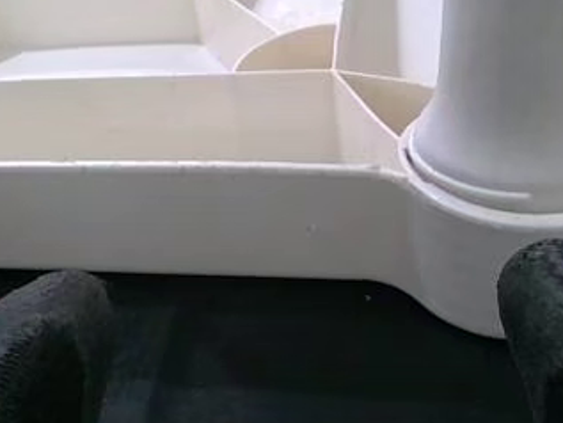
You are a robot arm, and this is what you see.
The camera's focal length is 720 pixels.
The distance between the lens and the spot at (347, 240) is seventeen centimetres.
Seen from the camera, of the spot at (444, 194) and the spot at (16, 18) the further one is the spot at (16, 18).
In the depth comparison of the spot at (146, 116) and the spot at (301, 182), the closer one is the spot at (301, 182).
The range from the camera to the spot at (343, 166) is seventeen centimetres.
Measured from the camera, the spot at (166, 418) is sixteen centimetres away.
Between the spot at (146, 116) and the spot at (16, 18), the distance is seventeen centimetres.
